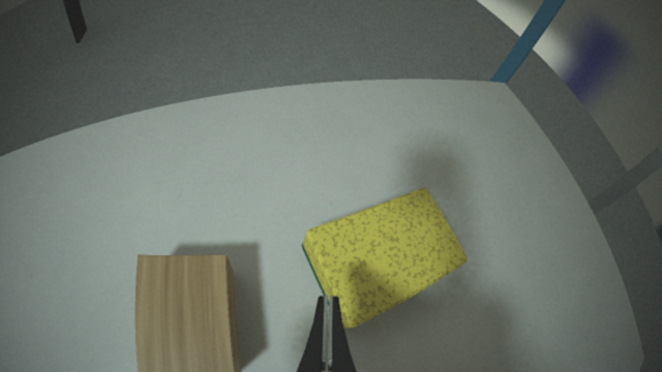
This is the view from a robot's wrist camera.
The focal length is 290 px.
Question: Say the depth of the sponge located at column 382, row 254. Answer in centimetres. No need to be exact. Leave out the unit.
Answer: 17

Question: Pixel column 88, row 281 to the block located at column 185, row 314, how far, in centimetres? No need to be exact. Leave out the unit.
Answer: 10

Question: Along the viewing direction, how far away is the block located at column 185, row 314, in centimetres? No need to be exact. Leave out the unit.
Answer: 12

